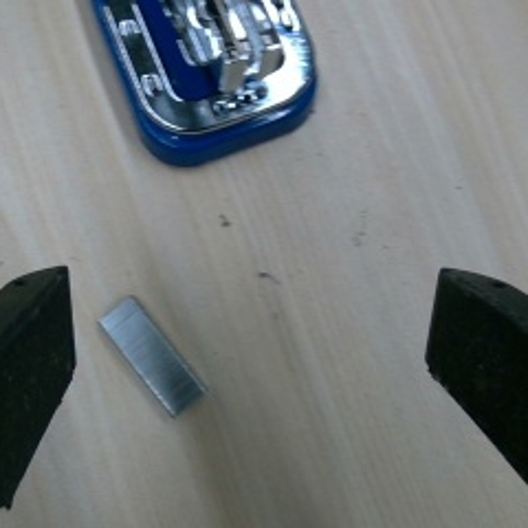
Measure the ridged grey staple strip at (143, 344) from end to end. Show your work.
Real size ~ 3.5 cm
Edge pixels: (115, 309), (190, 404)
Size in pixels = sqrt((190 - 115)**2 + (404 - 309)**2) = 121 px
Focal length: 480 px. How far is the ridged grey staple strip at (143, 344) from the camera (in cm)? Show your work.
Distance = focal length * real size / size in pixels = 480 * 3.5 / 121 = 13.9 cm
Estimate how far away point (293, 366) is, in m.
0.145
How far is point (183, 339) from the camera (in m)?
0.145
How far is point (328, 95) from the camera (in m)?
0.153
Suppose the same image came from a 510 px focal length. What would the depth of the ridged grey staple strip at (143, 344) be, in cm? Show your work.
Distance = focal length * real size / size in pixels = 510 * 3.5 / 121 = 14.8 cm
